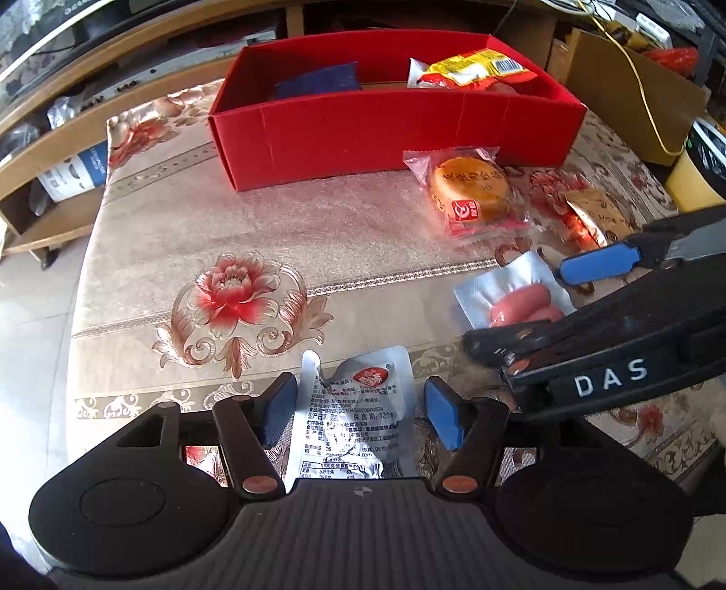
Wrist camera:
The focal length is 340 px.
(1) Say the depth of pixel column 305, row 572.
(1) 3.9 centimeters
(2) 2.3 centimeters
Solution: 1
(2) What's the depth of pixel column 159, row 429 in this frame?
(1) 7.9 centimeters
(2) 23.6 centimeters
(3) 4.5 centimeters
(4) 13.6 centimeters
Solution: 1
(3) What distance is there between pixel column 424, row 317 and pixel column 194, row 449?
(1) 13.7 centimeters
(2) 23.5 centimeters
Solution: 1
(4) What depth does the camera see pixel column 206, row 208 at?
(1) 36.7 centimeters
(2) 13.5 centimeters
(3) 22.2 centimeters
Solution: 3
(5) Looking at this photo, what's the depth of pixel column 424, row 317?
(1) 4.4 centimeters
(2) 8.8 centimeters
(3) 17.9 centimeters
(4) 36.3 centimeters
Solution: 3
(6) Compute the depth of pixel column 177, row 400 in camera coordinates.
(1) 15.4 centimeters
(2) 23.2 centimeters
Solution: 1
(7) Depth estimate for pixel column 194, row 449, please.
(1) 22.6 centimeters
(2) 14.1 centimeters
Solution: 2
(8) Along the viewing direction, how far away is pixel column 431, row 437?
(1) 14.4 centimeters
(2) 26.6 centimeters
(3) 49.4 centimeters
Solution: 1
